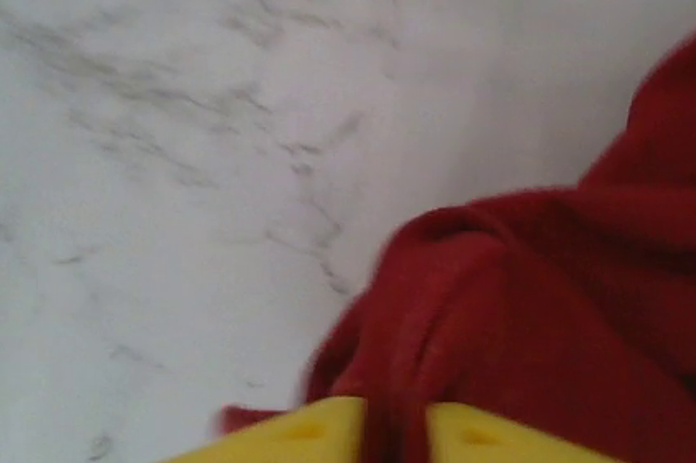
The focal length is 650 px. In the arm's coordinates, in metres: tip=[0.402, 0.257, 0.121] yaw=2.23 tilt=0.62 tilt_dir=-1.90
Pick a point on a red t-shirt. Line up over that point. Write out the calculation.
Red t-shirt: at (690, 277)
Spot straight below the gripper: (396, 433)
Offset right in the picture ≈ 0.042 m
Offset up in the picture ≈ 0.018 m
Picture right, in the arm's axes = (cos(yaw), sin(yaw)) = (cos(2.23), sin(2.23)) = (-0.612, 0.790)
Picture up, in the arm's axes = (-sin(yaw), cos(yaw)) = (-0.790, -0.612)
Move = offset right × picture right + offset up × picture up = 0.042 × (-0.612, 0.790) + 0.018 × (-0.790, -0.612) = (-0.040, 0.022) m
New position = tip + move = (0.402, 0.257) + (-0.040, 0.022) = (0.362, 0.279) m
Length of the move = √((-0.040)² + 0.022²) = 0.046 m
Lined up to begin with (within 0.02 m)? 0.046 ≥ 0.02, so no
